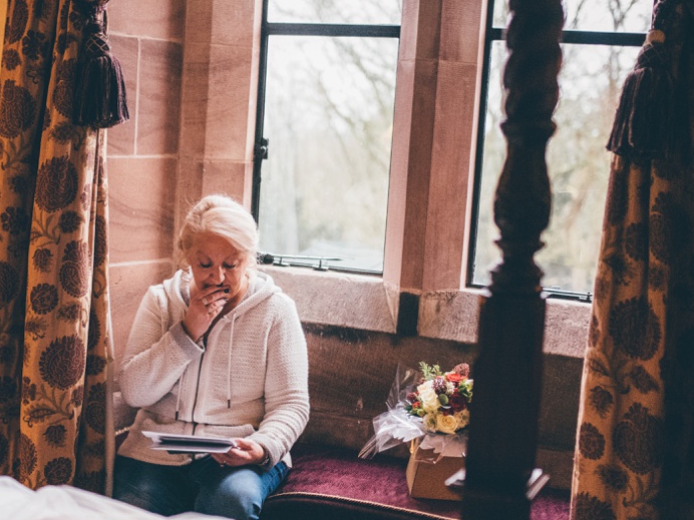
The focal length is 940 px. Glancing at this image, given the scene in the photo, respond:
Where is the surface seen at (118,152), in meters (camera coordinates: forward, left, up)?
(2.80, 0.69, 0.33)

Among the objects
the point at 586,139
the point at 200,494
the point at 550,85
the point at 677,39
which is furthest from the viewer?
the point at 586,139

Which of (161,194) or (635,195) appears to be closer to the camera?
(635,195)

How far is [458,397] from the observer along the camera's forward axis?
8.03ft

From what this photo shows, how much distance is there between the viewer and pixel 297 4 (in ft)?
9.94

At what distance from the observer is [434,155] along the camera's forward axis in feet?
9.27

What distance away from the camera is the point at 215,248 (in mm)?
2503

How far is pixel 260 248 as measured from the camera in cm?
314

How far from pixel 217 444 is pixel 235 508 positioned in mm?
170

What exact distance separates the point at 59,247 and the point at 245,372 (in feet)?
1.99

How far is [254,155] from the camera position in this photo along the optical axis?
10.1ft

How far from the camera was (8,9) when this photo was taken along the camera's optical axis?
8.31ft

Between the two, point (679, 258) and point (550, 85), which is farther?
point (679, 258)

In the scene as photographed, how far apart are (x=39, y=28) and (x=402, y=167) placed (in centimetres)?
112

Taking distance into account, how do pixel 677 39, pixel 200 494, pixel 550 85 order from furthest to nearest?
1. pixel 200 494
2. pixel 677 39
3. pixel 550 85

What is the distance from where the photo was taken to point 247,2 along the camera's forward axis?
2974 mm

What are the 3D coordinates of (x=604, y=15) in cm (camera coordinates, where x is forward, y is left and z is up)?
(277, -73, 69)

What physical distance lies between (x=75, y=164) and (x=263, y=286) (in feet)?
2.01

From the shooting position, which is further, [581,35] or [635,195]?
[581,35]

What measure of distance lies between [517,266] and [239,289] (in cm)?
122

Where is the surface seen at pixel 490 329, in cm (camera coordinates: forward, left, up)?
(152, -23, -11)

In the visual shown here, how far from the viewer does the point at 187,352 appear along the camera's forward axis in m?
2.50

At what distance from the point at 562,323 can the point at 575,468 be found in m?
0.69
